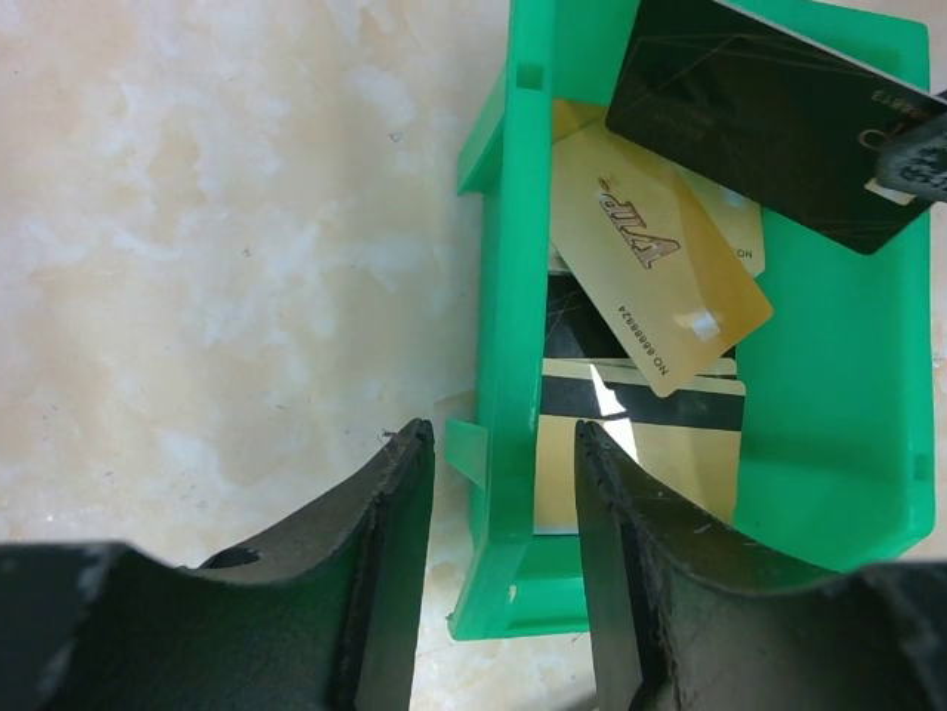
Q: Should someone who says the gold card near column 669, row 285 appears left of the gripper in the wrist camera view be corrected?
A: yes
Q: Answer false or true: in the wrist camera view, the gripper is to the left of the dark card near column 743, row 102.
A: true
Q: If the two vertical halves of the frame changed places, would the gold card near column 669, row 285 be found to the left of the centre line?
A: yes
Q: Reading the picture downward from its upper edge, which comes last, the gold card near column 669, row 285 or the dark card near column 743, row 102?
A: the gold card
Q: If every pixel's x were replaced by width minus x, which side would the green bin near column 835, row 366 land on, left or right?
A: left
